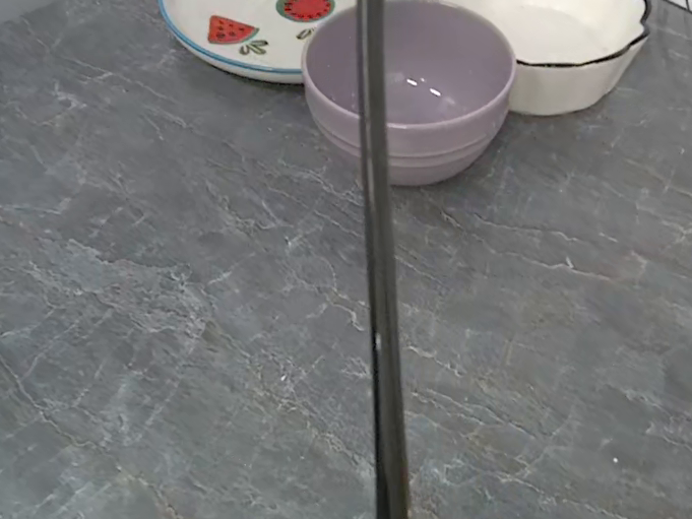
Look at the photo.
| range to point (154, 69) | 18.9 in. |
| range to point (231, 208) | 15.6 in. |
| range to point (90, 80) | 18.8 in. |
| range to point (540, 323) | 13.0 in. |
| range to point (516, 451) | 11.4 in. |
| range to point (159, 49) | 19.6 in. |
